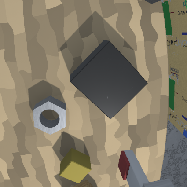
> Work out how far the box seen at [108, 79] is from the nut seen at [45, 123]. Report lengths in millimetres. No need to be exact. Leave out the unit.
95
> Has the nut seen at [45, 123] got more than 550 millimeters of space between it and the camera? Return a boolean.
false
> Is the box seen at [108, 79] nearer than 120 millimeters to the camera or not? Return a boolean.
false
